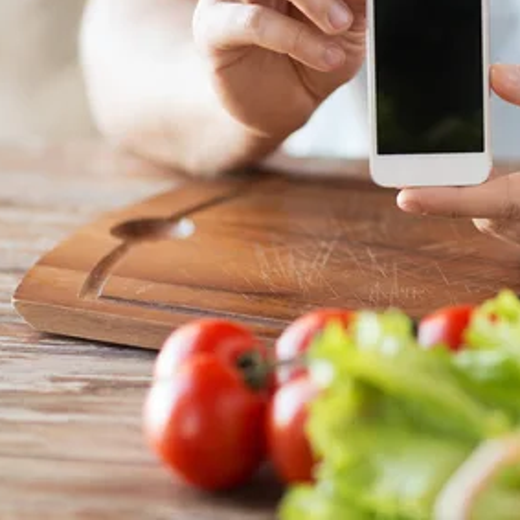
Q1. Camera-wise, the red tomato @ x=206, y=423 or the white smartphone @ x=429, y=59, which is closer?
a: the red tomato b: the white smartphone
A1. a

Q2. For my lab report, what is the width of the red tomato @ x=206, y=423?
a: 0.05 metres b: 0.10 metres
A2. a

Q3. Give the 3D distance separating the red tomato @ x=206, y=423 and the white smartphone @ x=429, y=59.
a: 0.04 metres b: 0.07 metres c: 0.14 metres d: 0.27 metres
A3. d

